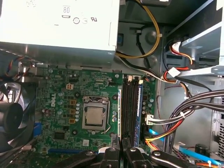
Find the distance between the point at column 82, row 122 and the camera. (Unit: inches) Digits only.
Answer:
10.7
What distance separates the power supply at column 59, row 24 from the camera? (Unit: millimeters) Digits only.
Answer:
135
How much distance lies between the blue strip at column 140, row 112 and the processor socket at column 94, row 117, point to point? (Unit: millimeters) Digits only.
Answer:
88
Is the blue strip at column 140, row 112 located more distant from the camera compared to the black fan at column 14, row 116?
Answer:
Yes.
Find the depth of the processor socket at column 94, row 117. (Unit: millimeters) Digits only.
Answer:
272
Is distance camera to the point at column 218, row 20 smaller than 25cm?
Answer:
Yes.
